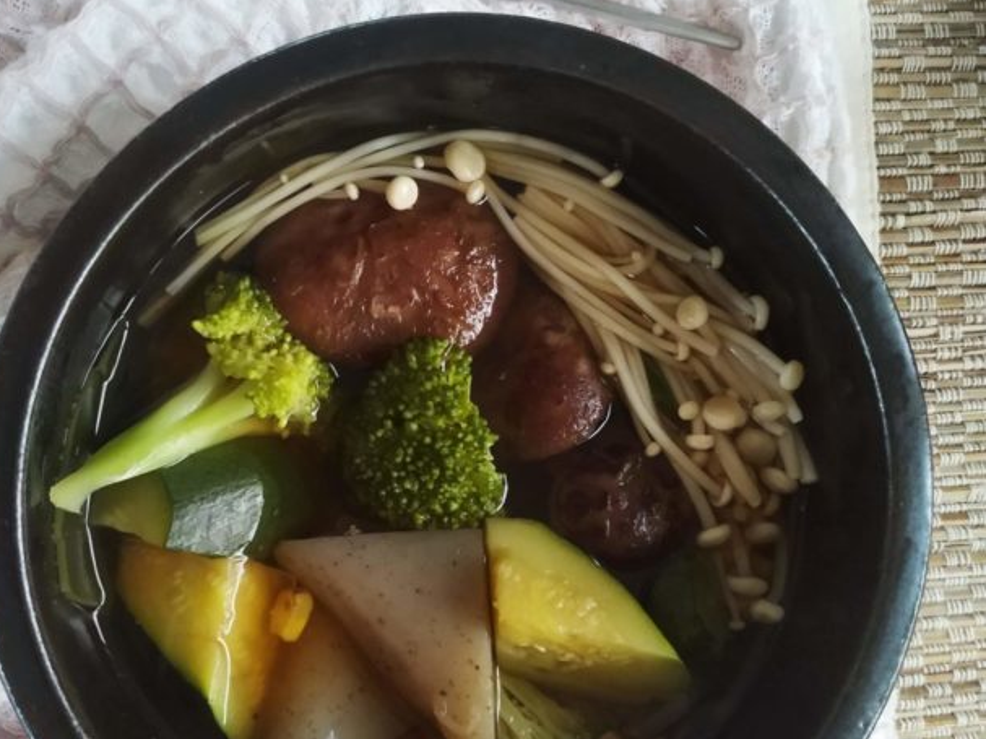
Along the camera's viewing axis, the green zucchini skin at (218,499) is thirty-three centimetres out.
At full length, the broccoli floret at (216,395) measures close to five centimetres.
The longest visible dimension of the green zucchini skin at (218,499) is four centimetres.
